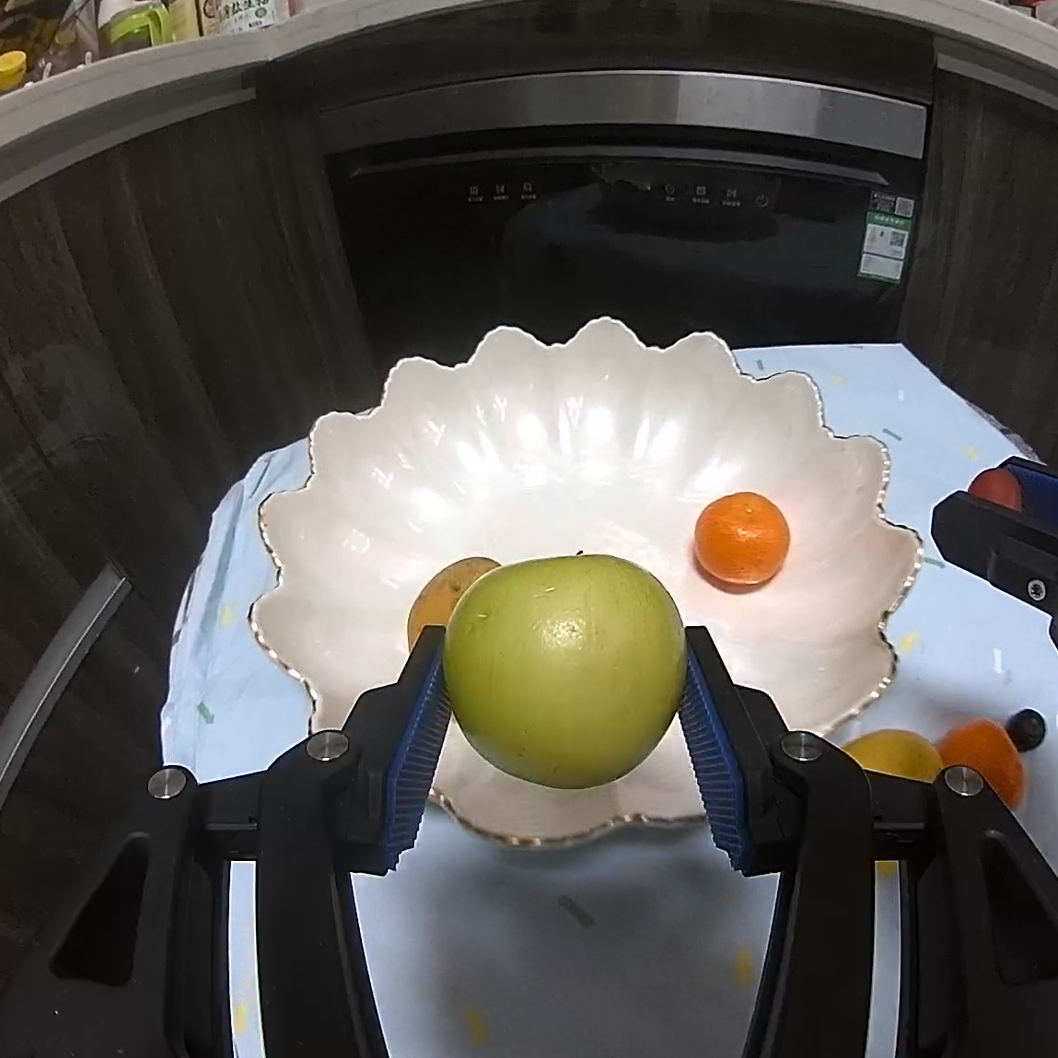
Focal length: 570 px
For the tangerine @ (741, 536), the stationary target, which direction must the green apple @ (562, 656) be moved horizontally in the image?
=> Right
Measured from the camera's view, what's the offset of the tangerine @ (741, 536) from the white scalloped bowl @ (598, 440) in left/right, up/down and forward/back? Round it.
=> 2in to the right / 2in down / 3in back
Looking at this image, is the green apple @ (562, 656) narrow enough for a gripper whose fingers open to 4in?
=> Yep
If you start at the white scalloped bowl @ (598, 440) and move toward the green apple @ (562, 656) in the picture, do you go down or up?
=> Down
